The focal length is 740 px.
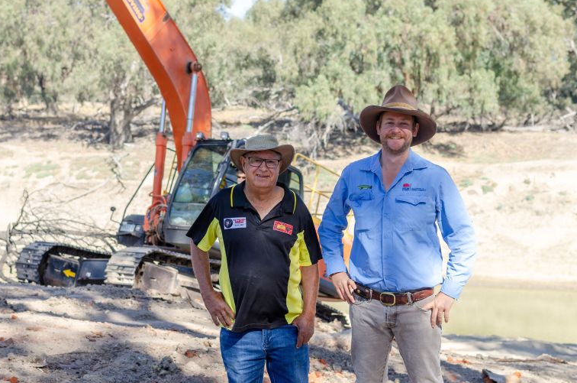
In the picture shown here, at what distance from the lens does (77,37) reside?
32.0m

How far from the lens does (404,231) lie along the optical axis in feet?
13.4

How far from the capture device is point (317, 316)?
12.9m

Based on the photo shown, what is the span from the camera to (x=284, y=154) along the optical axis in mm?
4004

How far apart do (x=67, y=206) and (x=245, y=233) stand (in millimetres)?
22010

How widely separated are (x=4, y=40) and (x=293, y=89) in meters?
12.5

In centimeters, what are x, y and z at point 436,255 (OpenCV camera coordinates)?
(84, 36, 417)

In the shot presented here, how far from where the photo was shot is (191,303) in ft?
34.4

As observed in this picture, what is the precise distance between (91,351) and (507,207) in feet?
69.2

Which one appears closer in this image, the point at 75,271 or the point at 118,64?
the point at 75,271

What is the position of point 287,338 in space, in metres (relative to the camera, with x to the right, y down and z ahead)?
(-0.01, 0.76, 3.84)

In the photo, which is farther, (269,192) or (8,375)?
(8,375)

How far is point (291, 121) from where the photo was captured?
33908 mm

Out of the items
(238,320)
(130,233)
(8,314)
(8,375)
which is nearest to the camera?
(238,320)

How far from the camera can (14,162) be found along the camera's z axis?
1141 inches

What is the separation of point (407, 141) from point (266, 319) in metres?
1.29

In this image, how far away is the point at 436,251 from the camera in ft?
13.7

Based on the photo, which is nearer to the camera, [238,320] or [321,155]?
[238,320]

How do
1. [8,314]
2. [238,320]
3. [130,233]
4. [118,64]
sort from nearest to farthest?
[238,320] < [8,314] < [130,233] < [118,64]

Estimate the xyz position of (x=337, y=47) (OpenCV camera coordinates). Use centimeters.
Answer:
(193, -567, 2894)

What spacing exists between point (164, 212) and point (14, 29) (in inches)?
912

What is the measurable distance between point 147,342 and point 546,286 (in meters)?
16.5

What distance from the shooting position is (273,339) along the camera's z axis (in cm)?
381
